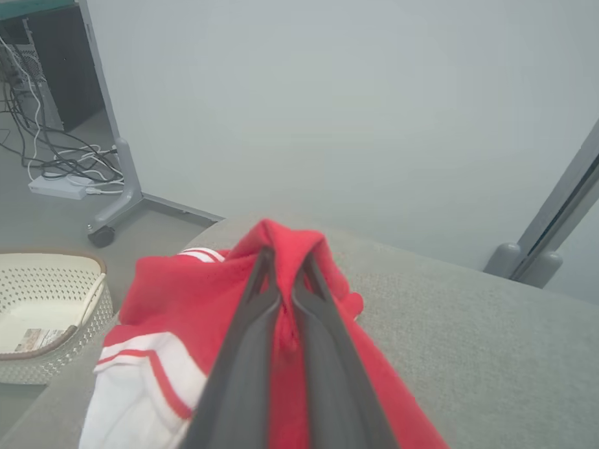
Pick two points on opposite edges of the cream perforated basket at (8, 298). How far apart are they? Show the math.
Real size ~ 23.1 cm
Edge pixels: (5, 382), (11, 252)
Size in the image = sqrt((11 - 5)**2 + (382 - 252)**2) = 130 px
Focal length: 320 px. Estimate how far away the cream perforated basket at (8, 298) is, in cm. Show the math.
Depth = focal length * real size / size in the image = 320 * 23.1 / 130 = 56.9 cm
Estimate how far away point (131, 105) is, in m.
0.701
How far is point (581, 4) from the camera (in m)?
0.371
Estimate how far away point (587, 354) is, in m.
0.267
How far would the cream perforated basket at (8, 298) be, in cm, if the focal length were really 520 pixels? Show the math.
Depth = focal length * real size / size in the image = 520 * 23.1 / 130 = 92.4 cm
